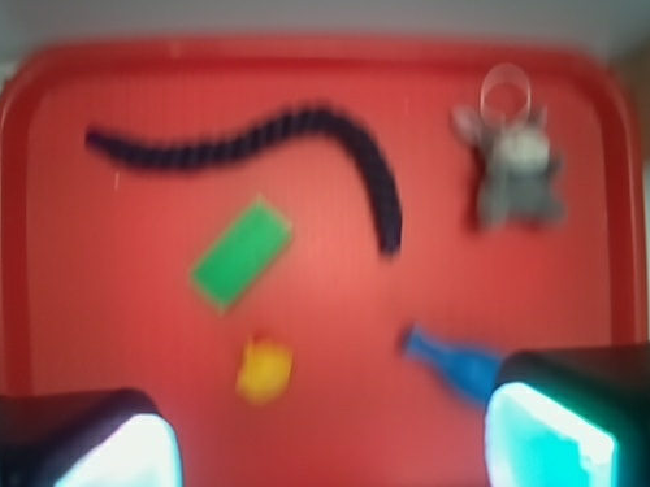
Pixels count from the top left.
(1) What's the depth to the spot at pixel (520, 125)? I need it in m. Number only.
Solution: 0.268
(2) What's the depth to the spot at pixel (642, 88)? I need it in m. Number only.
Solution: 0.260
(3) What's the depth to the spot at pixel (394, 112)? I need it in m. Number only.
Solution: 0.273
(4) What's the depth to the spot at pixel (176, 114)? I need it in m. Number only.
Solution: 0.264
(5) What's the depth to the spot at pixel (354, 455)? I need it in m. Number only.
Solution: 0.257
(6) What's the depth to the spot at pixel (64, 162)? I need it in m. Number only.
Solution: 0.257
